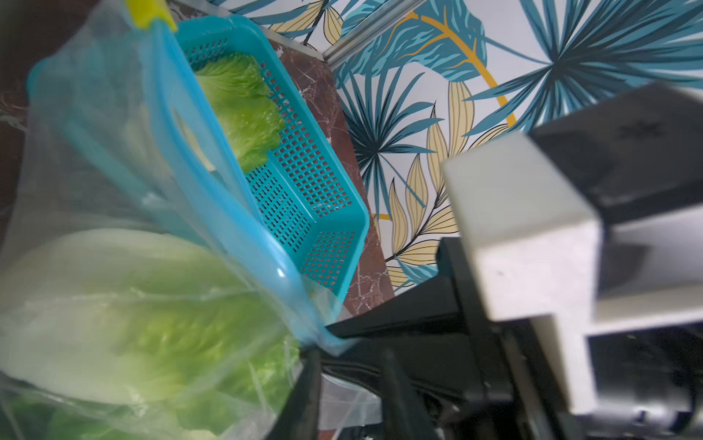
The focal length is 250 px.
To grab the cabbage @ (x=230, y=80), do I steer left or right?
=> Left.
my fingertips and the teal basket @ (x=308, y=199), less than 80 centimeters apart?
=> Yes.
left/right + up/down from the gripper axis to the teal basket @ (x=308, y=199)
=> 8.1 centimeters to the left and 9.5 centimeters down.
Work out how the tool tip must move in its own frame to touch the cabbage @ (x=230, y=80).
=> 14.9 centimeters to the left, 9.4 centimeters up and 28.3 centimeters forward.
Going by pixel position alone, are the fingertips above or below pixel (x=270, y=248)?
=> Below.
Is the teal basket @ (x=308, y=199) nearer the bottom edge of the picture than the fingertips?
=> No.
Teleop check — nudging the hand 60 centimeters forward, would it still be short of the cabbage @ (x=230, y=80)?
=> No.
